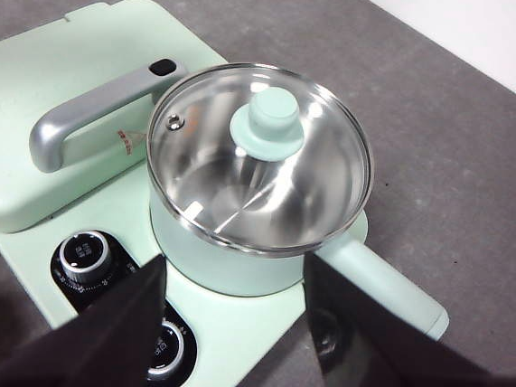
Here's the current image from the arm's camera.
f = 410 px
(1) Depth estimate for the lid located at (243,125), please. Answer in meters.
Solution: 0.257m
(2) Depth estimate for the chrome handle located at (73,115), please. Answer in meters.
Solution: 0.293m
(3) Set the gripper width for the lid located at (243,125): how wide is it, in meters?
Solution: 0.152m
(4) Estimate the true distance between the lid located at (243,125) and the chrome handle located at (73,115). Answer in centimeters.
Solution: 12.7cm
